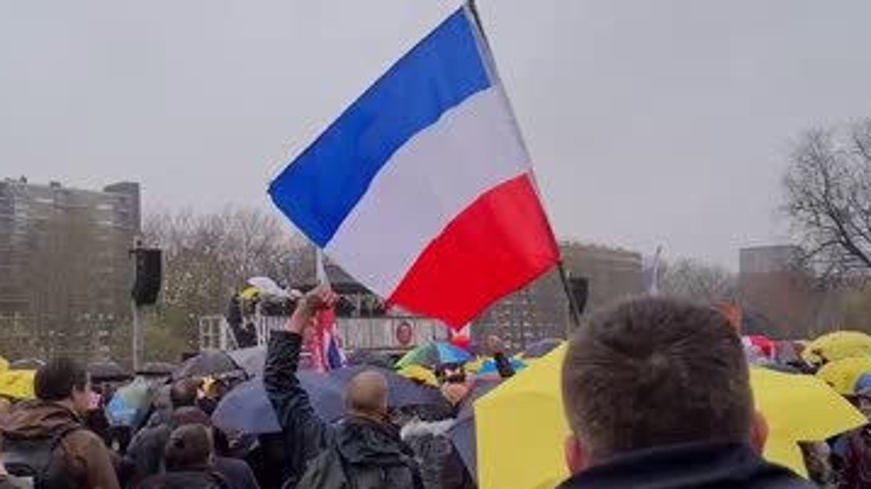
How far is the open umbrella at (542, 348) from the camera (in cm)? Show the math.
Opposite edges: (520, 358), (563, 339)
Physical size: about 39.1 cm
Apparent size = sqrt((563 - 520)^2 + (358 - 339)^2) = 47 px
Focal length: about 1200 px
Distance from the camera = focal length * physical size / apparent size = 1200 * 39.1 / 47 = 998.3 cm
